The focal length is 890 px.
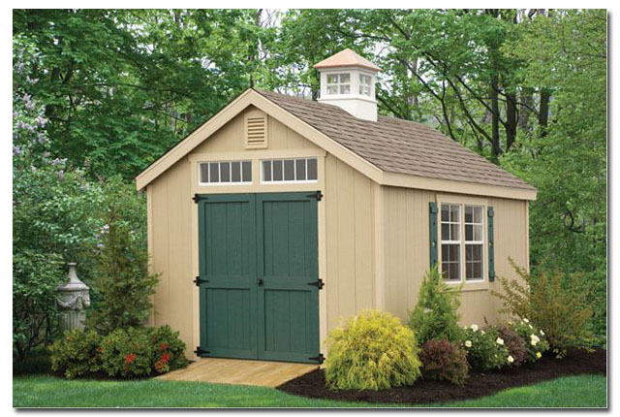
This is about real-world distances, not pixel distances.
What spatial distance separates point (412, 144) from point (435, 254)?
6.98 ft

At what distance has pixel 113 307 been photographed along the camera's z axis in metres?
11.5

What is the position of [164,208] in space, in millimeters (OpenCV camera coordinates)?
(-2010, 7, 12250)

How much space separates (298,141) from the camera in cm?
1131

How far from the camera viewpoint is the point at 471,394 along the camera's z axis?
9.88 meters

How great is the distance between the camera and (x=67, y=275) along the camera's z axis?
12625 millimetres

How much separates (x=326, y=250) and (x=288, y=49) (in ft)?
43.5

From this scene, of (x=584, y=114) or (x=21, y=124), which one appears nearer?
(x=21, y=124)

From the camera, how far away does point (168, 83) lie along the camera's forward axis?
20984 mm

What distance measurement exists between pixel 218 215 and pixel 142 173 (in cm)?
131

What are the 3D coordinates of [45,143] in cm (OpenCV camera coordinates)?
(-411, -101, 1379)

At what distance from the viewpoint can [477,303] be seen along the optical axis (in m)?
13.0

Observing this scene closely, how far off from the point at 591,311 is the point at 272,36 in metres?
13.4

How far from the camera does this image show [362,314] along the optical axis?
10.2 meters

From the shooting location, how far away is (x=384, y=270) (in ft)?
35.2

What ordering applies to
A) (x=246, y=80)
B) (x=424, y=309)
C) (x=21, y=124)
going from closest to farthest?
1. (x=424, y=309)
2. (x=21, y=124)
3. (x=246, y=80)

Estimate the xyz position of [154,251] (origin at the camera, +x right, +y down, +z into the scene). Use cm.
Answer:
(-216, 60, 1232)

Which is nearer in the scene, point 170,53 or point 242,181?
point 242,181

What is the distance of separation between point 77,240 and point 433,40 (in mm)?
12191

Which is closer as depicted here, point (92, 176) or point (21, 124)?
point (21, 124)

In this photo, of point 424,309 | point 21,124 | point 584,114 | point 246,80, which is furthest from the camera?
point 246,80

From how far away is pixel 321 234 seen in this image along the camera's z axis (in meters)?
11.1

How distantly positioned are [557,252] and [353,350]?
914 centimetres
